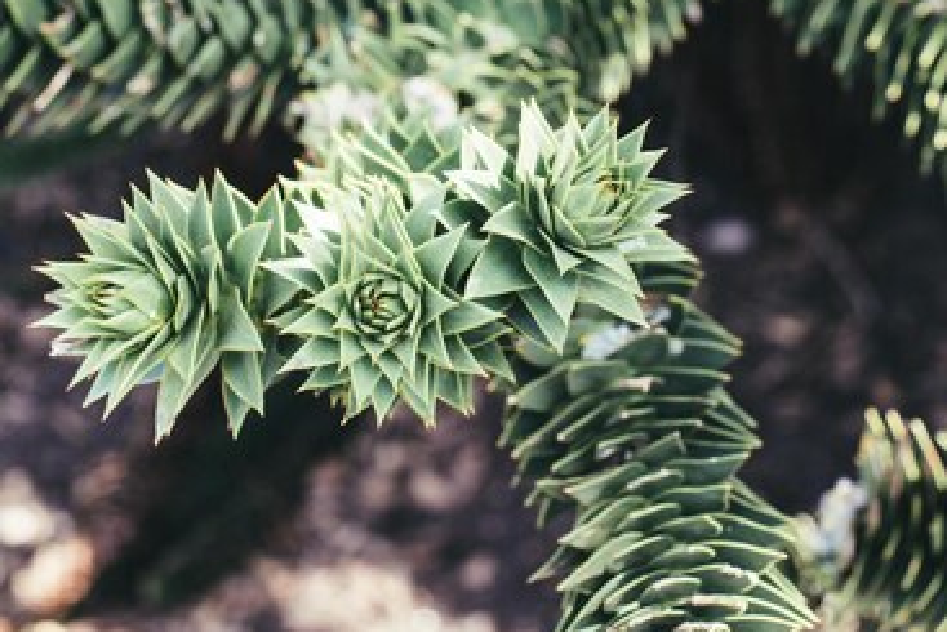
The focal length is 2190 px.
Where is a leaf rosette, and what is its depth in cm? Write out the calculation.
Location: (176, 297)
Opposite edges: (76, 380), (285, 205)
Apparent span = √((285 − 76)² + (380 − 205)²) = 273 px
Real span ≈ 6.5 cm
Depth = focal length × real span / apparent span = 2190 × 6.5 / 273 = 52.1 cm
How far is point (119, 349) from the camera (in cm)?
51.2
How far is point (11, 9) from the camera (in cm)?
66.4
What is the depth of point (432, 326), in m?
0.52
